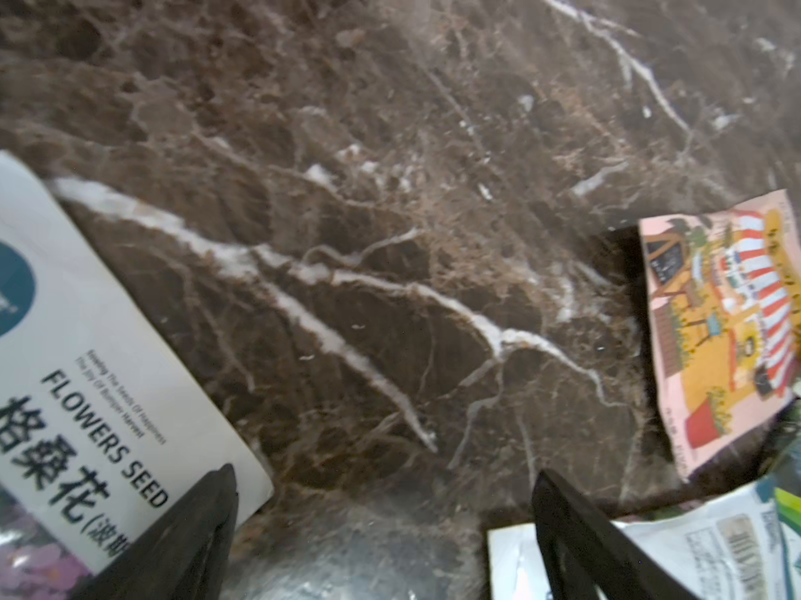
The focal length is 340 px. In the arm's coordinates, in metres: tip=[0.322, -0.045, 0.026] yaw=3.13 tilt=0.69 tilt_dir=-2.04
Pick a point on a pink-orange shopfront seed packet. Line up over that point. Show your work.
Pink-orange shopfront seed packet: at (735, 298)
Spot straight below the gripper: (361, 470)
Gap right in the image ≈ 0.209 m
Gap up in the image ≈ 0.062 m
Image right, in the arm's axes = (cos(yaw), sin(yaw)) = (cos(3.13), sin(3.13)) = (-1.000, 0.012)
Image up, in the arm's axes = (-sin(yaw), cos(yaw)) = (-0.012, -1.000)
Move = gap right × image right + gap up × image up = 0.209 × (-1.000, 0.012) + 0.062 × (-0.012, -1.000) = (-0.210, -0.059) m
New position = tip + move = (0.322, -0.045) + (-0.210, -0.059) = (0.112, -0.104) m
Length of the move = √((-0.210)² + (-0.059)²) = 0.218 m
Lined up already (within 0.02 m)? 0.218 ≥ 0.02, so no
